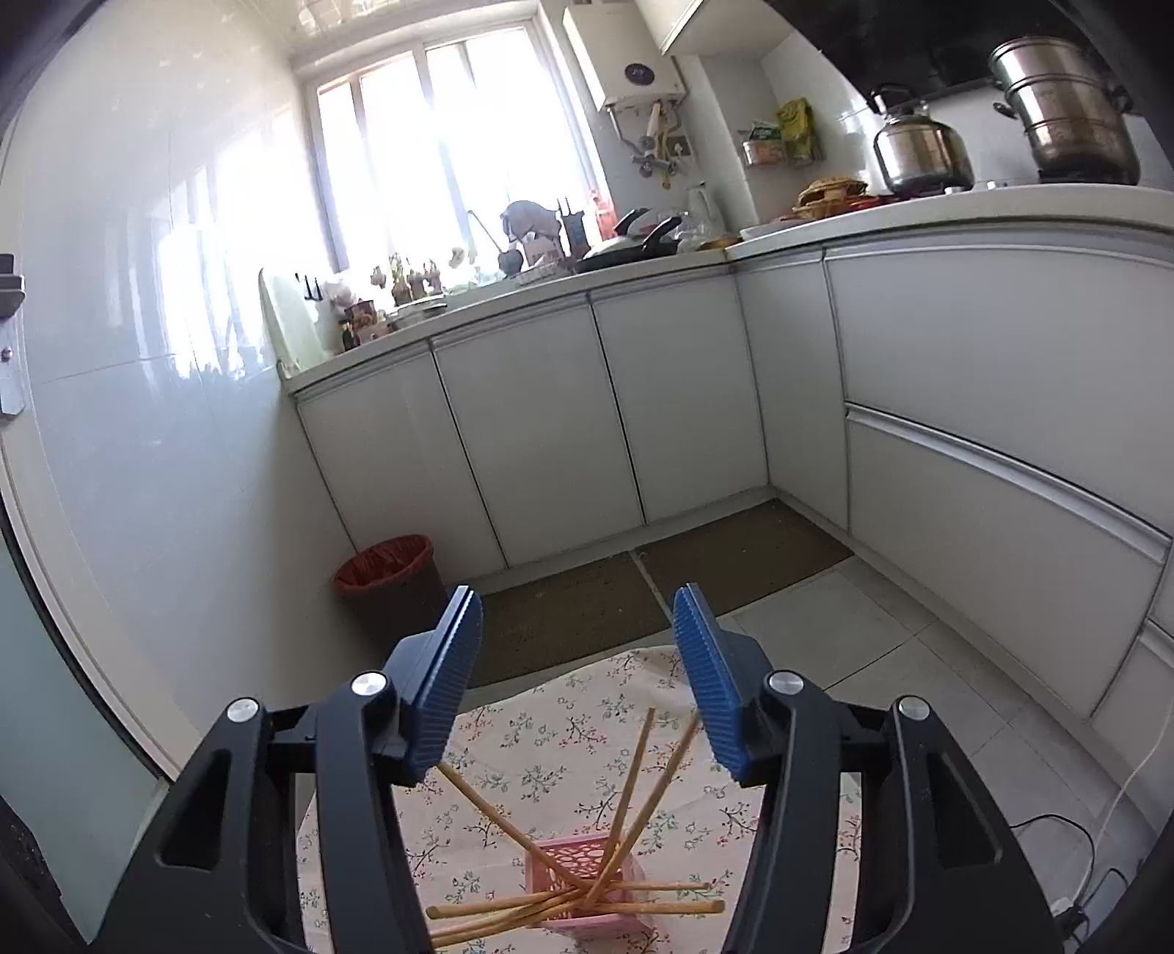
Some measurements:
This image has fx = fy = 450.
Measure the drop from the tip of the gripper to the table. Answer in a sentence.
The drop is 34.9 cm.
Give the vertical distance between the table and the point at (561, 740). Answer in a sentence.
Its height is 0.0 cm.
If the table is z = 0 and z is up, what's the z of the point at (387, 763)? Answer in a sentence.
Its height is 37.7 cm.
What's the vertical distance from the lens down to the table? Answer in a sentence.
The camera is at 43.6 cm.
